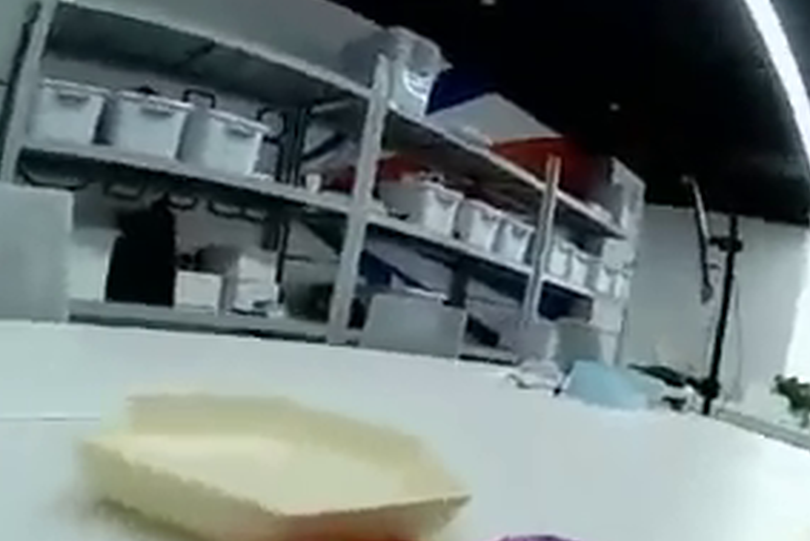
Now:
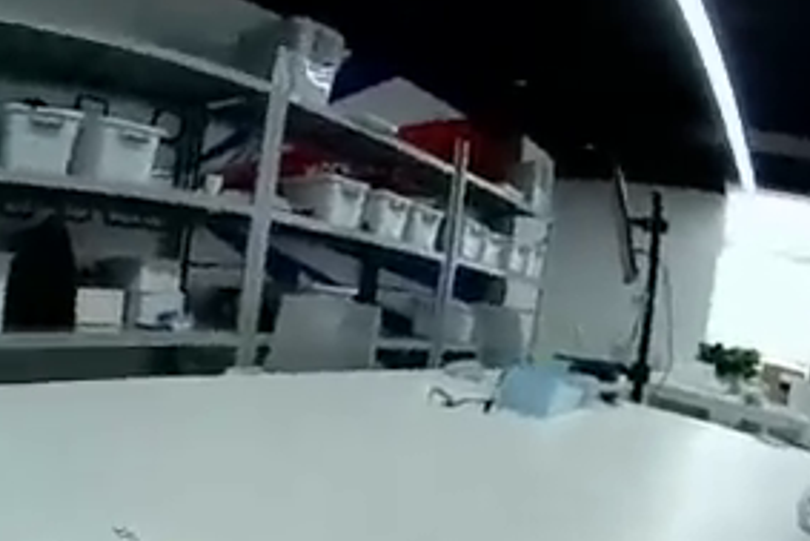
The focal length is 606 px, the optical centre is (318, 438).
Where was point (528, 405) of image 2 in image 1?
[593, 396]
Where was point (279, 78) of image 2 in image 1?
[378, 85]
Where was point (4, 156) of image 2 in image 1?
[115, 138]
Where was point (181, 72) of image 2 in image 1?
[285, 73]
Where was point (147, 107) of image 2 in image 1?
[252, 105]
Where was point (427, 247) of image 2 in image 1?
[516, 260]
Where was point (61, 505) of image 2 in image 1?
[170, 394]
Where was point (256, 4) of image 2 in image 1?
[360, 15]
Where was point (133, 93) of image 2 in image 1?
[239, 91]
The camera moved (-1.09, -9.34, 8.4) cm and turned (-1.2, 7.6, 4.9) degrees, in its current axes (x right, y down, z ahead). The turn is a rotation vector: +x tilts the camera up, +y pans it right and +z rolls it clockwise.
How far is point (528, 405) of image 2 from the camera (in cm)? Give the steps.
Same point in image 1: (593, 396)
Lens distortion: too large to triangulate
Depth ≈ 117.7 cm
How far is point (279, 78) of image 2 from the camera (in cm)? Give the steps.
Same point in image 1: (378, 85)
Lens distortion: too large to triangulate
Depth ≈ 220.4 cm
